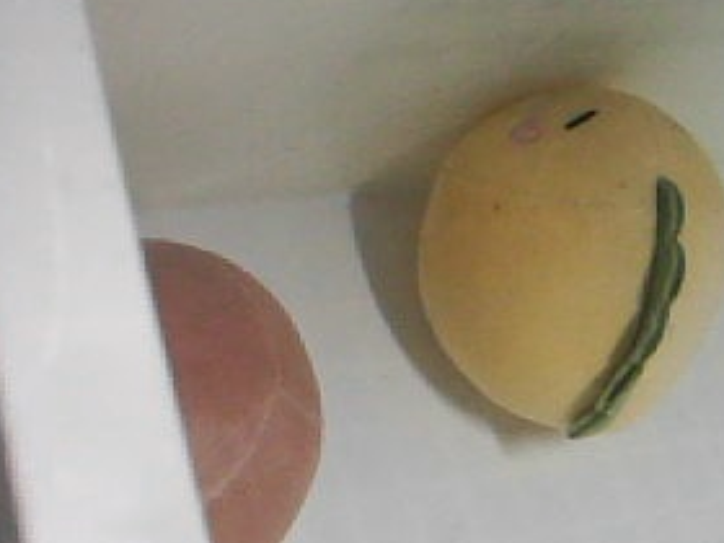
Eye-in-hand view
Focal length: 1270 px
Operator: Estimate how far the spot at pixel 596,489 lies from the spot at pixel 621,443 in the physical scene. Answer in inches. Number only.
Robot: 0.7
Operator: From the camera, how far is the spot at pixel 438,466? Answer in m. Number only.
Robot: 0.348
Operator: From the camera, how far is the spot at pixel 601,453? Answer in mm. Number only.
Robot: 377
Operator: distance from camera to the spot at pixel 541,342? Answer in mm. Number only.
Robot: 323
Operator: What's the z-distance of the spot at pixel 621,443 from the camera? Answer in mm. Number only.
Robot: 381
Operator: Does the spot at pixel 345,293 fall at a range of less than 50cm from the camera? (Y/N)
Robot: Y.
